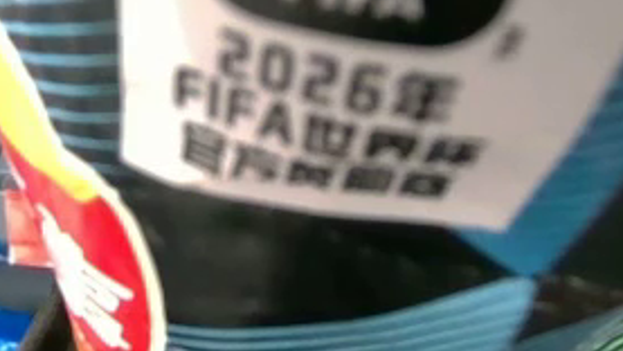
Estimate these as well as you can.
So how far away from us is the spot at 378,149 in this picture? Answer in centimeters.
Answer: about 4.3 centimeters
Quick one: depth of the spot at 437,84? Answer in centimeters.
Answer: about 4.1 centimeters
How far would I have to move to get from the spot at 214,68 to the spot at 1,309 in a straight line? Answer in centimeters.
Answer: about 66.9 centimeters
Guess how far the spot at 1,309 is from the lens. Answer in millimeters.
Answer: about 638 millimeters
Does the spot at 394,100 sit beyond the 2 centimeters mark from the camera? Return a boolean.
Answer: true
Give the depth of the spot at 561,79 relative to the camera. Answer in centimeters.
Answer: about 4.1 centimeters
